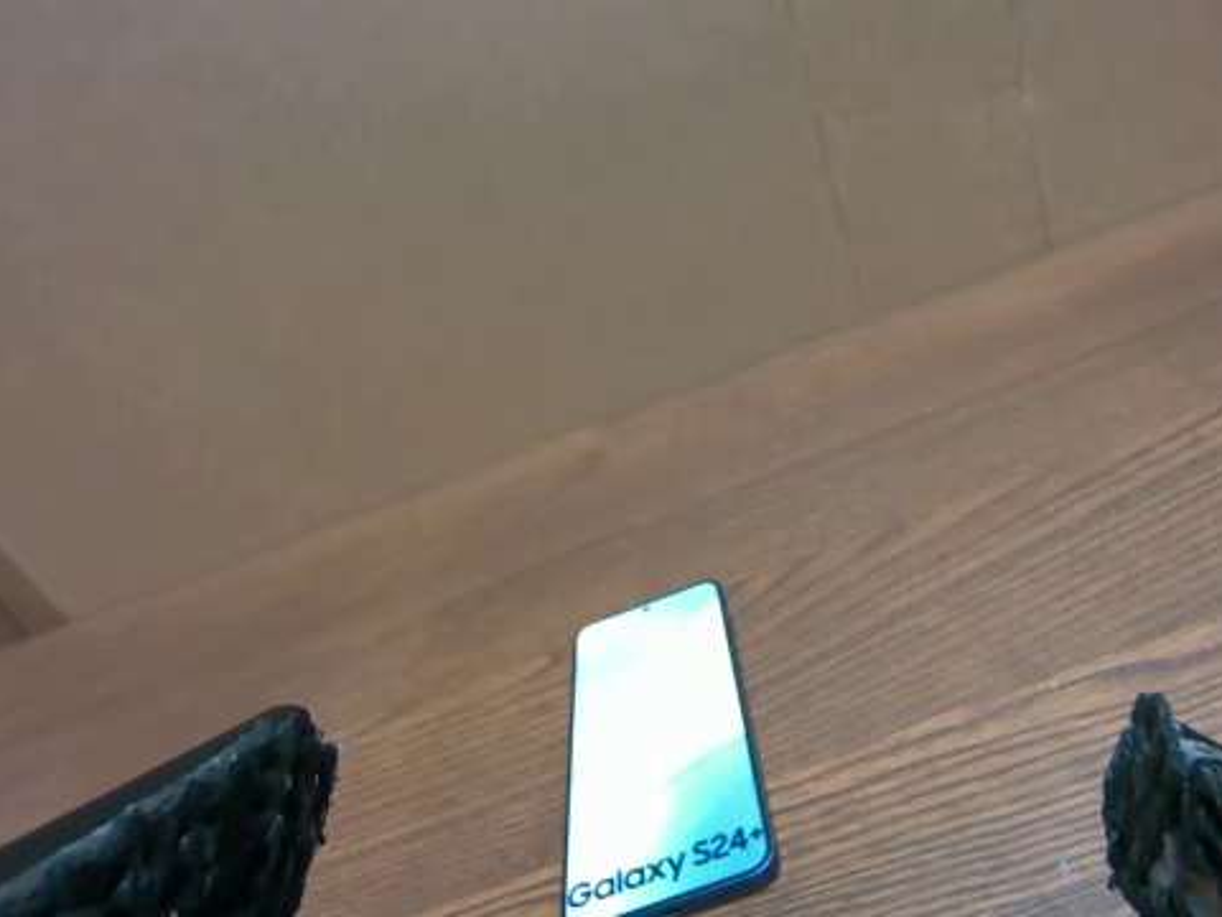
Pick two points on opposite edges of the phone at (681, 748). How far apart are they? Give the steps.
True size ≈ 7.3 cm
Edge pixels: (571, 771), (748, 735)
Size in pixels = √((748 - 571)² + (771 - 735)²) = 181 px
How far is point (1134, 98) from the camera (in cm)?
58.9
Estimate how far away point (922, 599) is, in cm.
35.4
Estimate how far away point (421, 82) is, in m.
0.523
